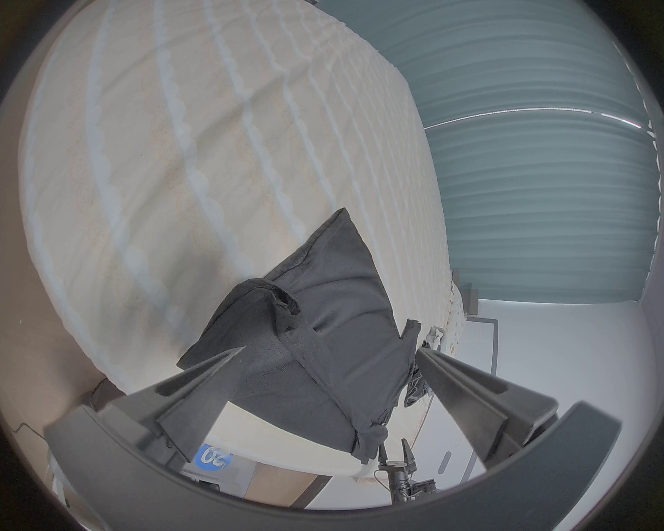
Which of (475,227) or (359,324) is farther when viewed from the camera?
(475,227)

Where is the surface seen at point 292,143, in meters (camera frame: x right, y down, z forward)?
(-0.049, -0.155, 0.197)

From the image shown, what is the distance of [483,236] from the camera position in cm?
127.6

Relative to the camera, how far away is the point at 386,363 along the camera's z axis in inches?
15.40

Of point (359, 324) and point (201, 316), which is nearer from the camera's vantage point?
point (201, 316)

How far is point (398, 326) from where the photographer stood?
451mm

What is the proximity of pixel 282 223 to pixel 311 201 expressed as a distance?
5.7 cm

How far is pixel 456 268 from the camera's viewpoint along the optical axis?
5.244 ft

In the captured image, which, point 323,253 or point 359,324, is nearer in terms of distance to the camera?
point 323,253

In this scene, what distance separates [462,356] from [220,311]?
1707mm

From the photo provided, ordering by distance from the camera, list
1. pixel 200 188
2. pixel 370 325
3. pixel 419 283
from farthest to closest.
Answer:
pixel 419 283 > pixel 370 325 > pixel 200 188

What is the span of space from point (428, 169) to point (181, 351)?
3.475 ft

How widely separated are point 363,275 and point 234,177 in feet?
0.737

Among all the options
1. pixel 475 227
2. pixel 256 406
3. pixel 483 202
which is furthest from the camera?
pixel 475 227

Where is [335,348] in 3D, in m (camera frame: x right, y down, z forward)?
(0.006, 0.120, 0.245)

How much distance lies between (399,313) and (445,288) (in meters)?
0.802

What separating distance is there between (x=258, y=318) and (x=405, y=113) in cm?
89.2

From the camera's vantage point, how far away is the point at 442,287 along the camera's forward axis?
0.955m

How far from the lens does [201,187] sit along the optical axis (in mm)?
129

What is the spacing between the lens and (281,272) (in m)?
0.183

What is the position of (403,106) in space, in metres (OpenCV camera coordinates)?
(0.309, -0.682, 0.574)

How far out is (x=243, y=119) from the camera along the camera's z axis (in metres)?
0.147

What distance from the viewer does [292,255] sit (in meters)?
0.200
